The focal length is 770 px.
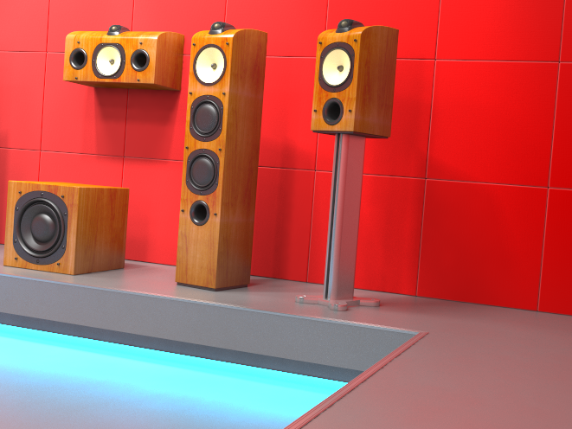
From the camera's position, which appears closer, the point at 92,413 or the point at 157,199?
the point at 92,413

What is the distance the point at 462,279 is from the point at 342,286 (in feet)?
1.96

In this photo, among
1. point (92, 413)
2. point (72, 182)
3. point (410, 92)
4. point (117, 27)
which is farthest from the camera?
point (72, 182)

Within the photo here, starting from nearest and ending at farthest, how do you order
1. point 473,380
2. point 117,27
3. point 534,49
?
1. point 473,380
2. point 534,49
3. point 117,27

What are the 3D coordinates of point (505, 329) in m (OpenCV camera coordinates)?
(0.75, 0.39, 2.58)

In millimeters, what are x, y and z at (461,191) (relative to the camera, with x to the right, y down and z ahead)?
(728, -95, 3145)

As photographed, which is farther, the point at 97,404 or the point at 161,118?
the point at 161,118

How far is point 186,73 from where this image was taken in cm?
364

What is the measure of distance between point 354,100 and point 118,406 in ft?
4.22

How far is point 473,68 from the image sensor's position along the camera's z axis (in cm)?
312

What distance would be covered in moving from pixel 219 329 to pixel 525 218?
130 centimetres

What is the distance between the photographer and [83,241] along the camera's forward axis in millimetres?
3200

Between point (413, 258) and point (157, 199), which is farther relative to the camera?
point (157, 199)

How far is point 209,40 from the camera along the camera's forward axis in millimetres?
3000

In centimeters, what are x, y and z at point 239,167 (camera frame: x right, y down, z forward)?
(-18, -19, 305)

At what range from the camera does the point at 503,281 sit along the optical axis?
308cm

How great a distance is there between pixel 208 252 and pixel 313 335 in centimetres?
64

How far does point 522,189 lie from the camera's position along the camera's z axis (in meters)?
3.05

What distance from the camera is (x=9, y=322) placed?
10.9 feet

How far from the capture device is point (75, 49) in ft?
11.8

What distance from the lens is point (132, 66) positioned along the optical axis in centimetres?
348

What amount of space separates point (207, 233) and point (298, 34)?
1.03 meters

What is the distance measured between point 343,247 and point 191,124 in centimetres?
78
